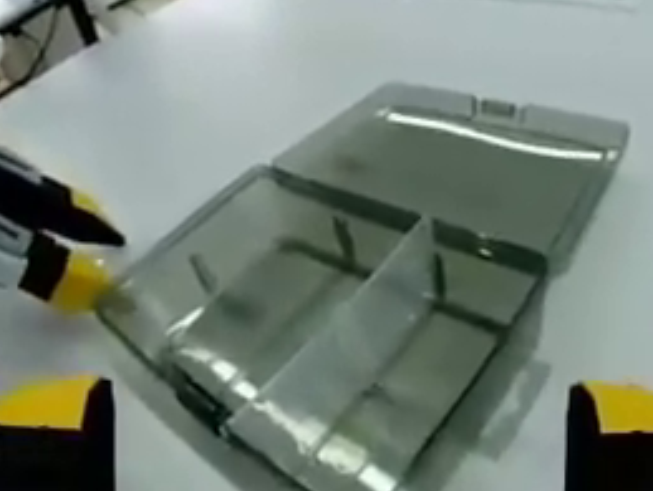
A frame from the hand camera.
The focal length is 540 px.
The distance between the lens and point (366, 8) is 0.560 m.
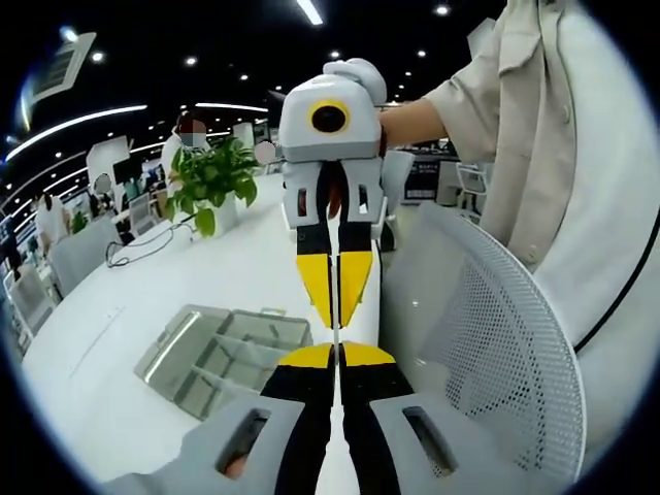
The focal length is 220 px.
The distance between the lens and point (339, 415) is 0.176 m.
